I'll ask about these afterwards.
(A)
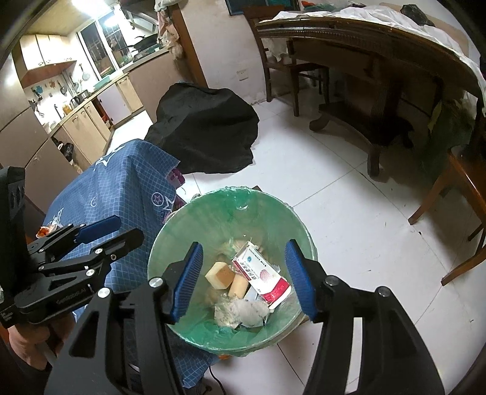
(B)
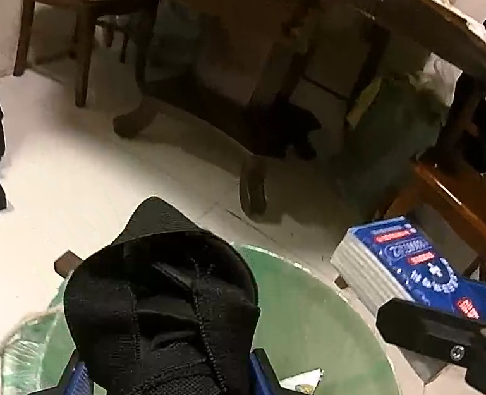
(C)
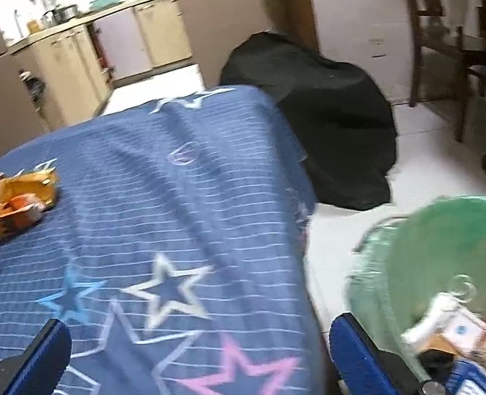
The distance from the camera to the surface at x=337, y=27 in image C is 139.3 centimetres.
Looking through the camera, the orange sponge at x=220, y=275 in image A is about 32.8 centimetres away.
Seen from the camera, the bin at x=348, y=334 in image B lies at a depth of 28.1 centimetres.
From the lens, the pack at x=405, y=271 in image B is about 15.1 centimetres away.
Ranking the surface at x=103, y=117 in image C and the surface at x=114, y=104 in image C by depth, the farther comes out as the surface at x=114, y=104 in image C.
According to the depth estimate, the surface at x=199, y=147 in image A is 105.0 centimetres from the camera.
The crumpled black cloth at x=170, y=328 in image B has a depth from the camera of 9.7 centimetres.
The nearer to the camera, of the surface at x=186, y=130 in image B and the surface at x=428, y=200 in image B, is the surface at x=428, y=200 in image B.
